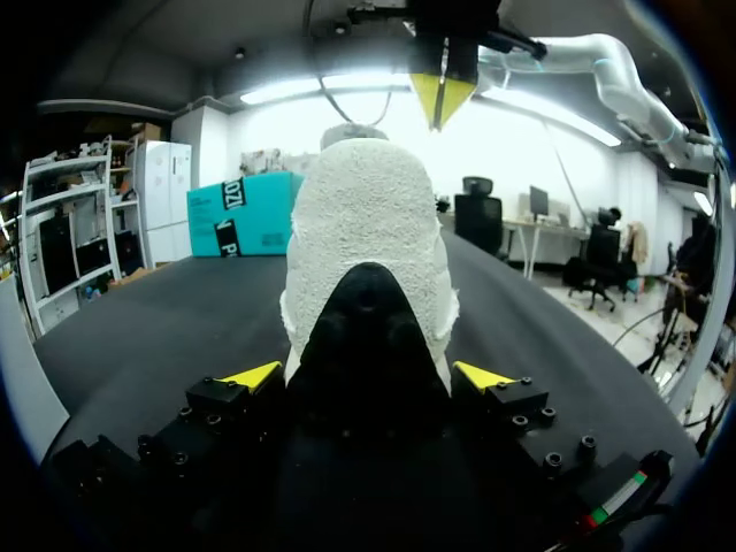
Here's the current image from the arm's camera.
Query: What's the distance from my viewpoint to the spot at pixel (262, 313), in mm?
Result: 211 mm
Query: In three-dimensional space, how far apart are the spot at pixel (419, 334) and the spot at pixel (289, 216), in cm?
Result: 39.7 cm
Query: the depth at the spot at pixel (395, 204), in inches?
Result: 3.3 in
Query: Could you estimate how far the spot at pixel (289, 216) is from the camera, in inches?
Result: 16.2 in
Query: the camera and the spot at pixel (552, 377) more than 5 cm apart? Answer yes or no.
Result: yes
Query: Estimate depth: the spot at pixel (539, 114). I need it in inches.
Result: 91.6 in
